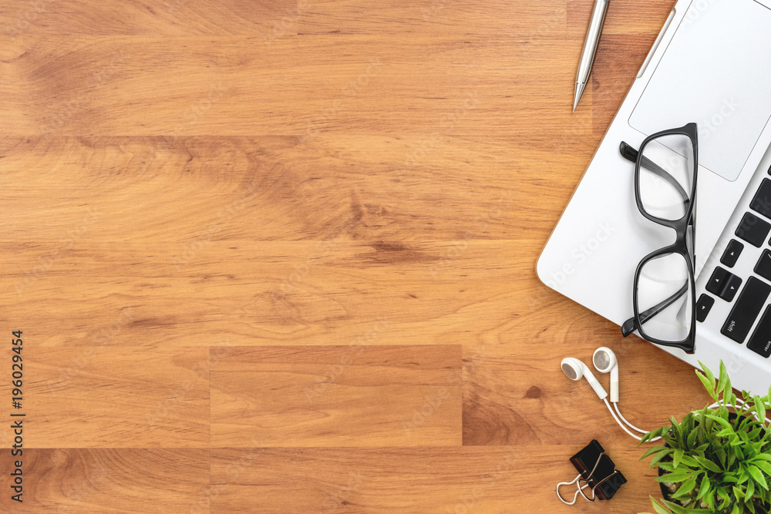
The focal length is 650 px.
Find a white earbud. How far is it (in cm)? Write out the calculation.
Position in the image: (606, 367)
Opposite edges: (600, 347), (617, 401)
Size in pixels = sqrt((617 - 600)^2 + (401 - 347)^2) = 57 px
Physical size ≈ 3.5 cm
Distance from the camera = focal length * physical size / size in pixels = 650 * 3.5 / 57 = 39.9 cm
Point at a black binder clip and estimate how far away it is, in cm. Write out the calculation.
Position in the image: (594, 475)
Opposite edges: (572, 504), (605, 453)
Size in pixels = sqrt((605 - 572)^2 + (504 - 453)^2) = 61 px
Physical size ≈ 3.7 cm
Distance from the camera = focal length * physical size / size in pixels = 650 * 3.7 / 61 = 39.4 cm
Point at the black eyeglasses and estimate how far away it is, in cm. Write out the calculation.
Position in the image: (677, 257)
Opposite edges: (664, 345), (668, 131)
Size in pixels = sqrt((668 - 664)^2 + (345 - 131)^2) = 214 px
Physical size ≈ 12.8 cm
Distance from the camera = focal length * physical size / size in pixels = 650 * 12.8 / 214 = 38.9 cm
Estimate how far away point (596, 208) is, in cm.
39.3
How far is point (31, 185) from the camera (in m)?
0.41
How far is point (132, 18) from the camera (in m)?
0.42
